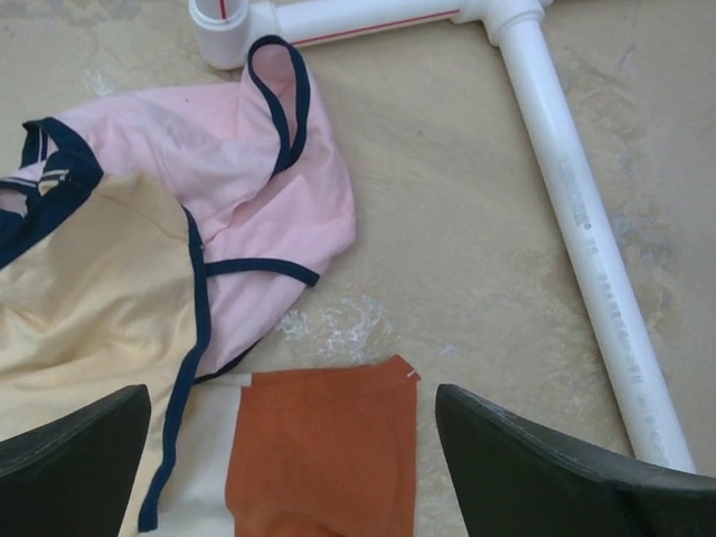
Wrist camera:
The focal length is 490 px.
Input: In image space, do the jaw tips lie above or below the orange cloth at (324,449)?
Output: In the photo, the jaw tips are above the orange cloth at (324,449).
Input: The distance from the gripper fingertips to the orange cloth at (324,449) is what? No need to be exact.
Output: Close to 126 mm.
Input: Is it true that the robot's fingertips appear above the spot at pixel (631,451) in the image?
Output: Yes.
